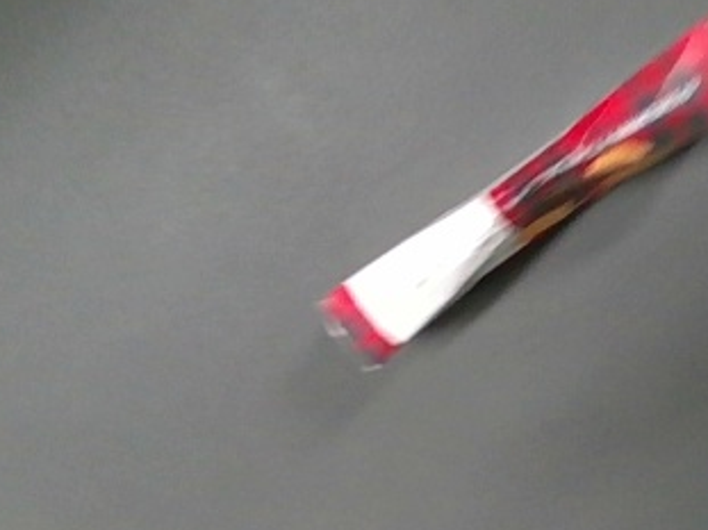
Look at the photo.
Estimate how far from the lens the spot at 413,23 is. 47.7 cm
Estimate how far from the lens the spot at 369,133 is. 48.8 cm
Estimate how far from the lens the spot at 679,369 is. 47.1 cm
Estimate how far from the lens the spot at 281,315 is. 50.9 cm
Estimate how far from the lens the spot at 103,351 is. 53.2 cm
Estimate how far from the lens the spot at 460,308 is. 48.9 cm
